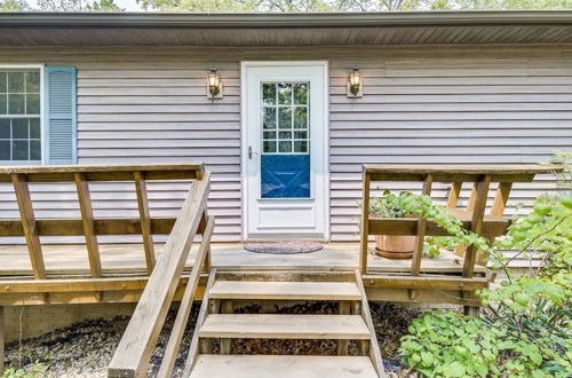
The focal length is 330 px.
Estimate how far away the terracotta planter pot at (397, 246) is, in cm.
280.9
